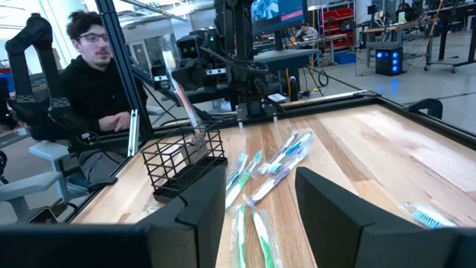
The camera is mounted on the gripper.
With the gripper as reference, the toothbrush @ [239, 186] sits to the left.
Pointing the TCP at the toothbrush @ [239, 186] means moving it in the image down.
The forward distance from the fingertips along the tool axis to the toothbrush @ [239, 186] is 27.7 centimeters.
